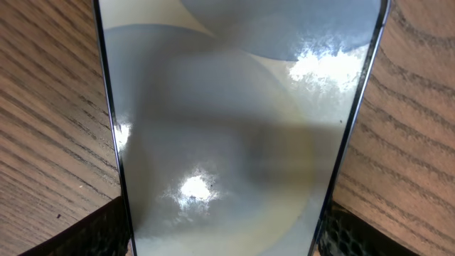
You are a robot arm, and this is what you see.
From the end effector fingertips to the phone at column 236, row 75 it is 56 millimetres.
